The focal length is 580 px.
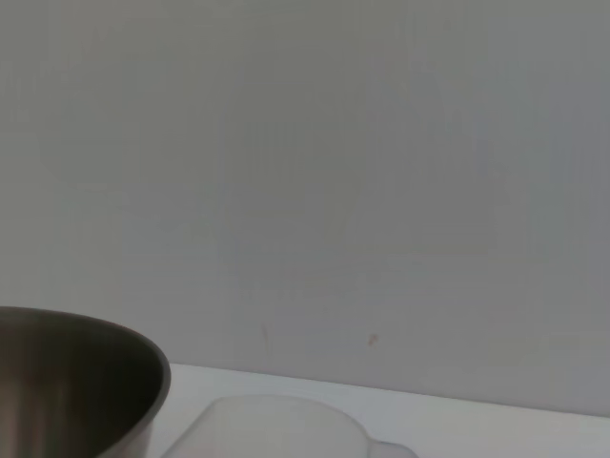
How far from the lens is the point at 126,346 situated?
28.8 centimetres

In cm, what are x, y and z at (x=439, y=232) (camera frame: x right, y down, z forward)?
(9.2, 0.1, 41.3)

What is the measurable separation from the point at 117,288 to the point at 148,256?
0.042 meters

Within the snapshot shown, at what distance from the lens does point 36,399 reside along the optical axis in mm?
302

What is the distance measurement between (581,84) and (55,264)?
422 millimetres

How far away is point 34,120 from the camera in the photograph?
1.497 feet

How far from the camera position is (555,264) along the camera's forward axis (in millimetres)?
404

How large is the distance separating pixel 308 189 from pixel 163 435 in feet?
0.648

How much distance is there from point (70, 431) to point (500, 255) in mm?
293

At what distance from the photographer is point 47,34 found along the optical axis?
0.438m

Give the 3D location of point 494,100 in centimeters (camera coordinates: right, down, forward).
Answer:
(12.1, -8.6, 38.5)

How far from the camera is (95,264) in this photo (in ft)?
1.574

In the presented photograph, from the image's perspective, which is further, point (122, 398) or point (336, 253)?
point (336, 253)

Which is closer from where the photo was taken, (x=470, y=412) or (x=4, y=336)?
(x=4, y=336)

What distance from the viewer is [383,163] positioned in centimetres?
40.9

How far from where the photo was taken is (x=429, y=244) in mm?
417

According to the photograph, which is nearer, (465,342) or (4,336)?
(4,336)

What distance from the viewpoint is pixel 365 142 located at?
408 millimetres

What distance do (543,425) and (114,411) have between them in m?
0.296

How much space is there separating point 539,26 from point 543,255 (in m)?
0.151

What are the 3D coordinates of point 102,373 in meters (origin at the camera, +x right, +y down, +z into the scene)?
(-0.106, 0.073, 0.296)
